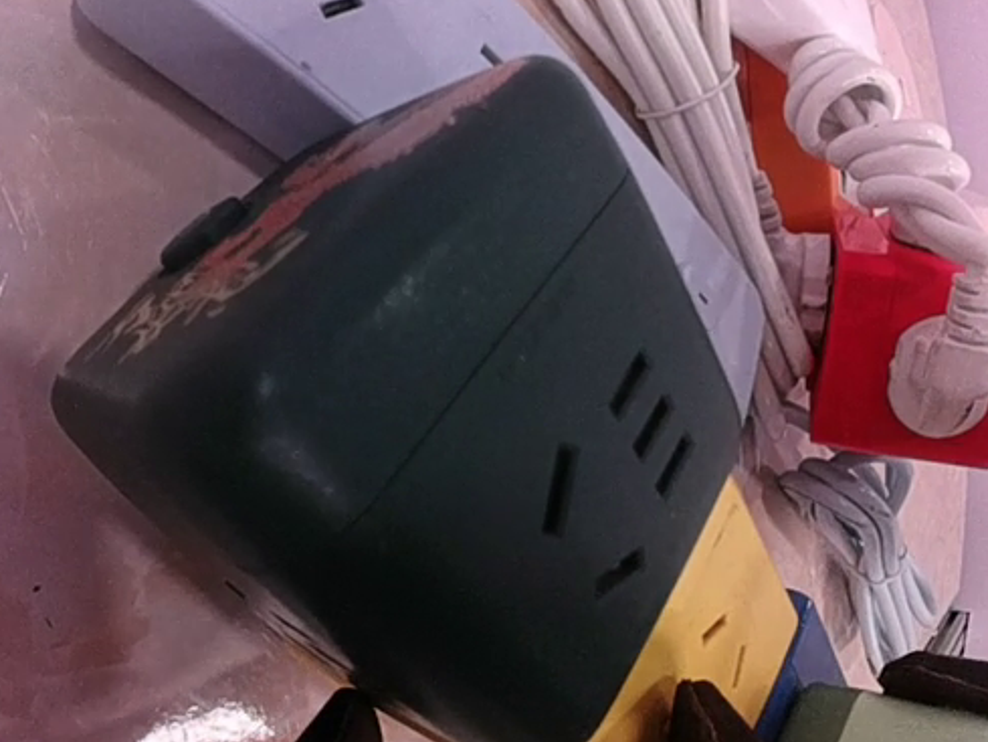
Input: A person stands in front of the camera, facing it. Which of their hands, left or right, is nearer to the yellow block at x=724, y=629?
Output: left
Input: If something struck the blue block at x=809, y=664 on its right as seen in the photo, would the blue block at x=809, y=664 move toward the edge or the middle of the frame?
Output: the middle
